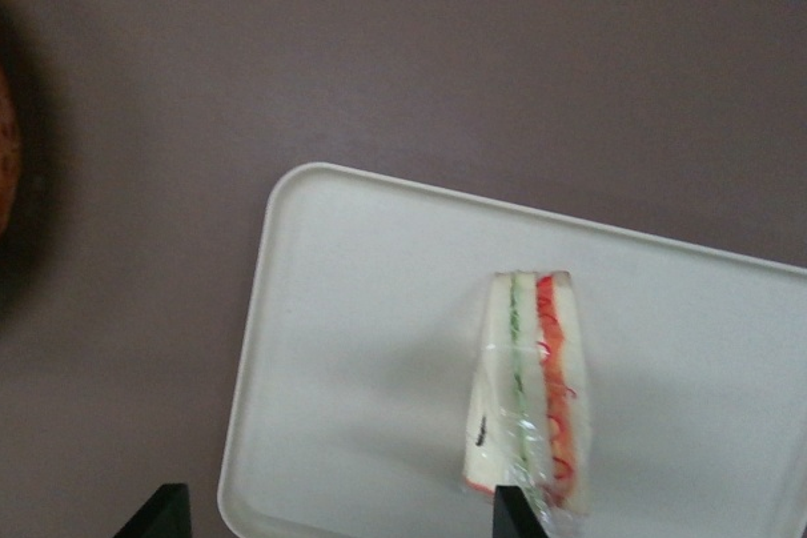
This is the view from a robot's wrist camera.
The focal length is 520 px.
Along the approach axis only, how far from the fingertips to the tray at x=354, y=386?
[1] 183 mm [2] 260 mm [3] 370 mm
1
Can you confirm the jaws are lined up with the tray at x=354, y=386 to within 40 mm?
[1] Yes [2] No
1
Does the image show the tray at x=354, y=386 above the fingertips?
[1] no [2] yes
2
